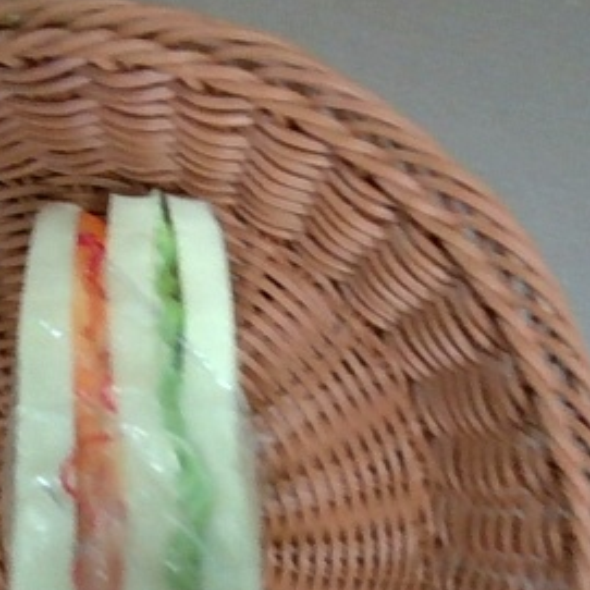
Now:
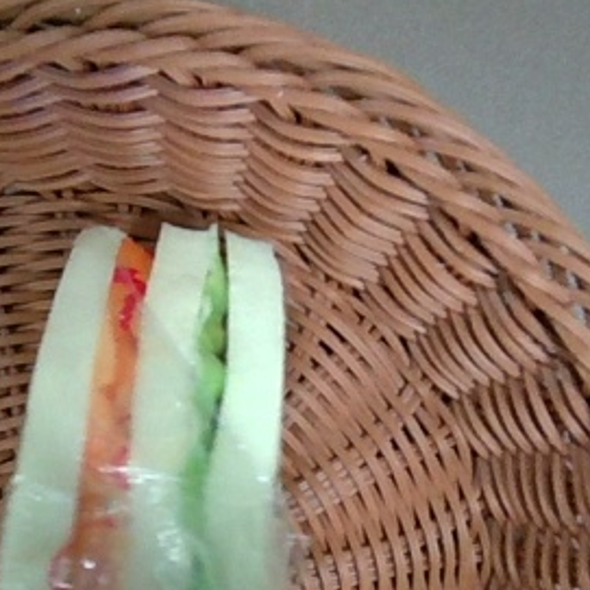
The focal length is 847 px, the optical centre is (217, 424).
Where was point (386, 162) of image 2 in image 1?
[287, 119]
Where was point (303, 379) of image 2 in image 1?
[248, 324]
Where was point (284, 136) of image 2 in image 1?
[200, 107]
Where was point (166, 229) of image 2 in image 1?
[115, 199]
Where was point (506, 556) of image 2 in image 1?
[447, 469]
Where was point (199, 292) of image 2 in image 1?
[151, 246]
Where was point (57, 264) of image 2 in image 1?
[24, 241]
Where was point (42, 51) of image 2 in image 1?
out of view
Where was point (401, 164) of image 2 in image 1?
[300, 120]
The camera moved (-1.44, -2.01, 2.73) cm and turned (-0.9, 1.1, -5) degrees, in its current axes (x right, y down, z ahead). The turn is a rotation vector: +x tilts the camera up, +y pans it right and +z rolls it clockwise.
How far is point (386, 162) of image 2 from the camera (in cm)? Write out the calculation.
Match in image 1: (287, 119)
Lens distortion: small
With the camera's turn undone = (287, 119) rotated by (0.9, -1.1, 5) degrees = (298, 111)
Parallax in x = 298 − 386 = -88 px
Pixels from centre = 298 − 217 = 81 px
Depth = (focal length × move right − pixels from centre × move ahead) ÷ parallax = (847 × (-1.44) − 81 × 2.73) ÷ (-88) = (-1219.68 − 221.13) ÷ (-88) = -1440.81 ÷ (-88) = 16.4 cm
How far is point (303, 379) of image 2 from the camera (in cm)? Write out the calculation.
Match in image 1: (248, 324)
Lens distortion: small
With the camera's turn undone = (248, 324) rotated by (0.9, -1.1, 5) degrees = (241, 313)
Parallax in y = 313 − 379 = -66 px
Pixels from centre = 313 − 424 = -111 px
Depth = (focal length × move down − pixels from centre × move ahead) ÷ parallax = (847 × (-2.01) − (-111) × 2.73) ÷ (-66) = (-1702.47 − (-303.03)) ÷ (-66) = -1399.44 ÷ (-66) = 21.2 cm
